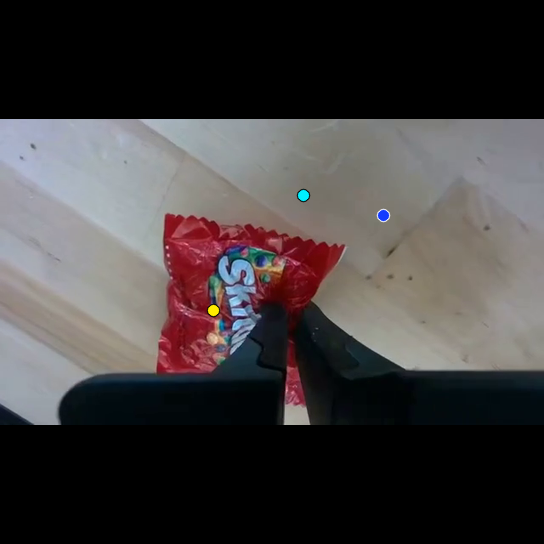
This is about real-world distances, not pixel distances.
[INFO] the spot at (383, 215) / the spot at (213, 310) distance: 6.0 centimetres
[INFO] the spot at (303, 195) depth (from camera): 8.2 centimetres
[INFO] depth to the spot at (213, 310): 8.9 centimetres
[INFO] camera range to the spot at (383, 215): 8.1 centimetres
